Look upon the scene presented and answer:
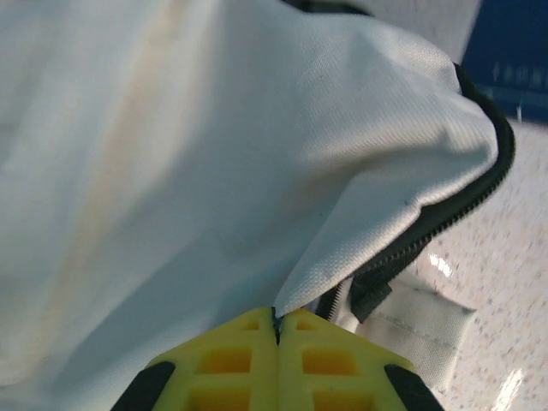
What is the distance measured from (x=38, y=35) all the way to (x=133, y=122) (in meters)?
0.068

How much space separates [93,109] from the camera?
17.3 cm

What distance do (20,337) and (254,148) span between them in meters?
0.156

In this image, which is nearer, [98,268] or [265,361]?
[265,361]

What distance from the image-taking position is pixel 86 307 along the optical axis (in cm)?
17.6

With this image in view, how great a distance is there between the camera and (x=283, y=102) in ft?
0.471

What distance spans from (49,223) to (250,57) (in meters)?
0.134

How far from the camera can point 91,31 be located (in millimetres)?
173

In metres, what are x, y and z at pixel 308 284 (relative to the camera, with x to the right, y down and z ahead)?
(0.009, 0.021, 0.088)

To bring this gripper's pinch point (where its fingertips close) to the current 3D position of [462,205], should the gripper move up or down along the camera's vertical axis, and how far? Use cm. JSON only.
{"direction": "up", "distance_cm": 3.4}

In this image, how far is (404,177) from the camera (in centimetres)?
10.1

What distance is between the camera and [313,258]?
92 mm

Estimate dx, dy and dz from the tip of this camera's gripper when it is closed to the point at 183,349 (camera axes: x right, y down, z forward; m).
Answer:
(-0.020, -0.005, -0.025)

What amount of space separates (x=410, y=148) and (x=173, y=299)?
0.127m

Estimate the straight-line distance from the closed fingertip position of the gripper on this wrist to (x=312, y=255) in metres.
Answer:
0.022

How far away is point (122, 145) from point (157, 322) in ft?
0.304

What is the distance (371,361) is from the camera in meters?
0.063

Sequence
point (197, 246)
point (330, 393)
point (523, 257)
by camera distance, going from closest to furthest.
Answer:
point (330, 393)
point (197, 246)
point (523, 257)

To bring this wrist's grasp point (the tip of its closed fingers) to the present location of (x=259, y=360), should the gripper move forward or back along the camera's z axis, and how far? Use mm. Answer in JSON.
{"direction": "back", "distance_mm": 29}

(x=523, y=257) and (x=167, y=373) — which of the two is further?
(x=523, y=257)

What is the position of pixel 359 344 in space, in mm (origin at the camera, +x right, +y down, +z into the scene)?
(18, 29, 70)

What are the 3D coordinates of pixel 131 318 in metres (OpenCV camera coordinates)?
(-0.073, 0.058, 0.169)

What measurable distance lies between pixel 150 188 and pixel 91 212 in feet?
0.109

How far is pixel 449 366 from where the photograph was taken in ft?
0.567

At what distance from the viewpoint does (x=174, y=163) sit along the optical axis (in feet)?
0.574

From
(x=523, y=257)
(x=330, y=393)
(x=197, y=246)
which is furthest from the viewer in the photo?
(x=523, y=257)

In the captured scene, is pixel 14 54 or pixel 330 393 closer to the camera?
pixel 330 393
